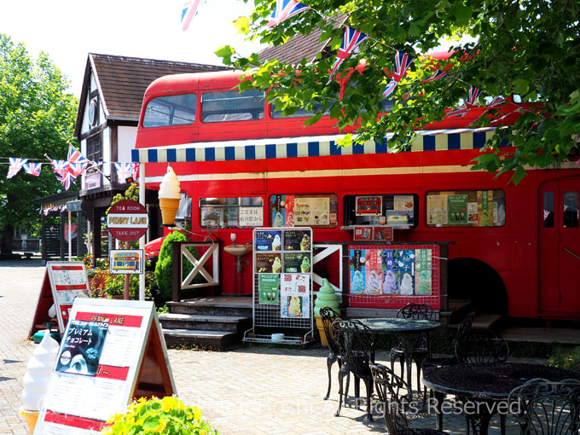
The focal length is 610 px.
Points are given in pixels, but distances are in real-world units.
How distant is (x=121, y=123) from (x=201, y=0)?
18.5m

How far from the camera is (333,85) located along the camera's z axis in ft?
21.1

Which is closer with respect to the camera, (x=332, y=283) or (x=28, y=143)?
(x=332, y=283)

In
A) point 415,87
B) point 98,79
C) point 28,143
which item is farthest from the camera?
point 28,143

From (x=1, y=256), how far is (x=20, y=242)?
52.4 ft

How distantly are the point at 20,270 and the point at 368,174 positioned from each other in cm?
2421

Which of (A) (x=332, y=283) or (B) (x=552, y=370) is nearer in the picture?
(B) (x=552, y=370)

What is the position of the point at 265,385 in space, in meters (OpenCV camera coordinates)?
(-0.30, 2.09, 7.57)

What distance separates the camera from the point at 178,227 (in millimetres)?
12203

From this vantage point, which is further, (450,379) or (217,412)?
(217,412)

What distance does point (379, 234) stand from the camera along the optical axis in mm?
10477

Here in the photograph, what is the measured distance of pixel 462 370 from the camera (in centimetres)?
498

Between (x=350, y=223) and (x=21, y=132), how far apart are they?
3137 cm

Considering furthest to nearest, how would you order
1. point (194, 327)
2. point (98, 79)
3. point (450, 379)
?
point (98, 79), point (194, 327), point (450, 379)

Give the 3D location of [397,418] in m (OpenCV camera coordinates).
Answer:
(0.75, 1.40, 4.23)

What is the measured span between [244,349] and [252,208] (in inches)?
117

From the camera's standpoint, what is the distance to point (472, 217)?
33.7 ft

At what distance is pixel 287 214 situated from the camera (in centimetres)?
1147

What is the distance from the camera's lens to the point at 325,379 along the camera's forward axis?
25.7ft

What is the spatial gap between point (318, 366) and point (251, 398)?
6.11 feet

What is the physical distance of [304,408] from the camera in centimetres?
659

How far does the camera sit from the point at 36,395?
455 cm

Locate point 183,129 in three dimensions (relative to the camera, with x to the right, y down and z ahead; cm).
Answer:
(-211, -175, 1207)
